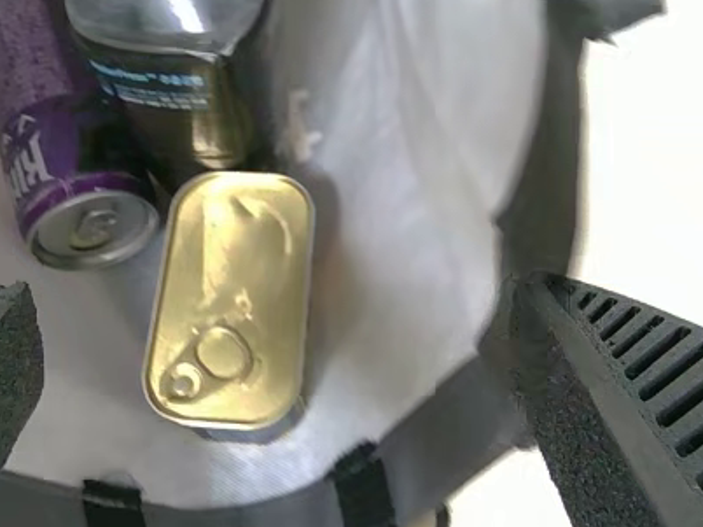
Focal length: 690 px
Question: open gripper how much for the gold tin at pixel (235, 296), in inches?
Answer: Looks like 2.2 in.

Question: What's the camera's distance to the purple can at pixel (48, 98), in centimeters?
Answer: 27.7 cm from the camera.

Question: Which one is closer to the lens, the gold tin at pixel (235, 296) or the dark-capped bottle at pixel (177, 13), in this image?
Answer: Should be the dark-capped bottle.

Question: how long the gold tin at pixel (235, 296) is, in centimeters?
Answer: Looks like 9.6 cm.

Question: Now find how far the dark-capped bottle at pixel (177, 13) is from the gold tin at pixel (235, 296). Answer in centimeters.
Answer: About 9.9 cm apart.

